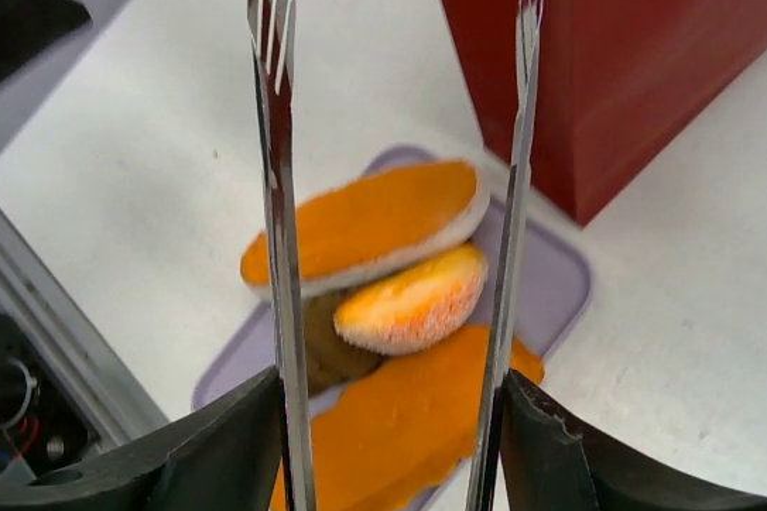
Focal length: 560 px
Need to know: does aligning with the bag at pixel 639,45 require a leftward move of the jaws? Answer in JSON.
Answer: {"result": false}
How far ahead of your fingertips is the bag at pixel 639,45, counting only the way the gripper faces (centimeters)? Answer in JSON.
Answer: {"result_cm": 19.4}
